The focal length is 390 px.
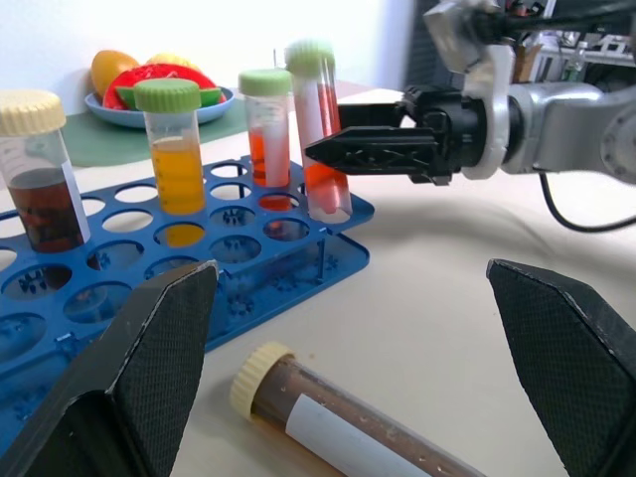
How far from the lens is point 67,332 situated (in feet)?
0.53

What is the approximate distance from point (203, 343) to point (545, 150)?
26.5cm

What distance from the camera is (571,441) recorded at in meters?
0.07

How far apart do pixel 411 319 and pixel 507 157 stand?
13.3 cm

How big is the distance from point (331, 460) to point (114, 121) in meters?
0.49

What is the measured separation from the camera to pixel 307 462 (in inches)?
6.39

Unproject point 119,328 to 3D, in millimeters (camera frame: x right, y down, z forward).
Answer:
(-34, 15, 67)

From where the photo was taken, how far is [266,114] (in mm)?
269

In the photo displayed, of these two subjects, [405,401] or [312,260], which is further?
[312,260]

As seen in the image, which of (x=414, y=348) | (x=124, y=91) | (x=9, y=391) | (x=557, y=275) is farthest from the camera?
(x=124, y=91)

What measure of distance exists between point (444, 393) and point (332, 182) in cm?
14.1

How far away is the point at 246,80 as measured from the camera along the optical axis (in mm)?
260

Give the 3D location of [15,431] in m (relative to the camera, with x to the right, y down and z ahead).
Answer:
(-0.123, 0.077, 0.157)

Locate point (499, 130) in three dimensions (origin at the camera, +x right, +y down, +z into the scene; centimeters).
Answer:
(11.1, -6.8, 24.3)

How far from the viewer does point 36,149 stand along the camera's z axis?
0.17 m

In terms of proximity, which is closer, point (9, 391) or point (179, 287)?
point (179, 287)

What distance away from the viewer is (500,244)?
0.31 m

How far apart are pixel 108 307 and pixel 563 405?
184mm

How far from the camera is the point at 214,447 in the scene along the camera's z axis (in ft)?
0.54

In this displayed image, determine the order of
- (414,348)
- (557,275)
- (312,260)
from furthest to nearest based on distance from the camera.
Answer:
(312,260) → (414,348) → (557,275)

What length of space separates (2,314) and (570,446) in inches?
8.14

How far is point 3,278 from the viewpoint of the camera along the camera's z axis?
18.3cm
